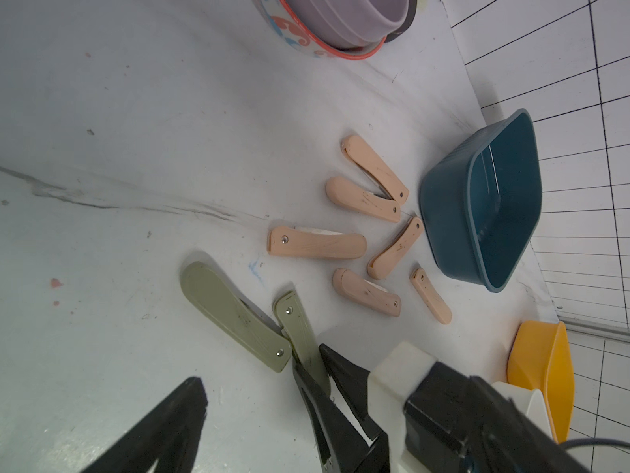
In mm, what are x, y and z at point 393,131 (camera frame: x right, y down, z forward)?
(88, -108, 291)

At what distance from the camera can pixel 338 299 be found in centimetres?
24.7

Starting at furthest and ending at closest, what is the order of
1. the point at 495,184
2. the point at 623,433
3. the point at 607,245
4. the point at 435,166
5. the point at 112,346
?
the point at 623,433
the point at 607,245
the point at 495,184
the point at 435,166
the point at 112,346

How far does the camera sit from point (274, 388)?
0.21 metres

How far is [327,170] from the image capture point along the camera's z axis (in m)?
0.24

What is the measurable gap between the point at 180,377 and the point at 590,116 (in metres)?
0.59

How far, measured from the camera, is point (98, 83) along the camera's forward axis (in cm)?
14.7

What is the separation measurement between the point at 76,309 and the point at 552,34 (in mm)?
559

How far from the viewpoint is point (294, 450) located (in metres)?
0.22

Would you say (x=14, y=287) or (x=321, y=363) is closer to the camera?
(x=14, y=287)

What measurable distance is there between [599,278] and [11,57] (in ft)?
3.05

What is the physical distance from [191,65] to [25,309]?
15.1 centimetres

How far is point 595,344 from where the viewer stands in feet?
2.31

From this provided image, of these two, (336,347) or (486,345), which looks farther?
(486,345)

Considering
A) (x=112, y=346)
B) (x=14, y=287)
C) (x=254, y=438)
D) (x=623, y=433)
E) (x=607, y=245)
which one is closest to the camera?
(x=14, y=287)

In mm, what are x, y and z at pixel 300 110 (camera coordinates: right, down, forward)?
(-11, -97, 221)

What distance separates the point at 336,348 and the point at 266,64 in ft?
0.76

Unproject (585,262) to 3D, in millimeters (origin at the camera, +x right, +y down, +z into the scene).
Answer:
(609, 54, 568)

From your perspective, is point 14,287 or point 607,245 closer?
point 14,287

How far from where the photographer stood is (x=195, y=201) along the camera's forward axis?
0.576ft

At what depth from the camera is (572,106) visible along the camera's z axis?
38.3cm

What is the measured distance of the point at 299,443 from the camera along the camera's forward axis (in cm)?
22.3

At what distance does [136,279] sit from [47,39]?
0.386ft
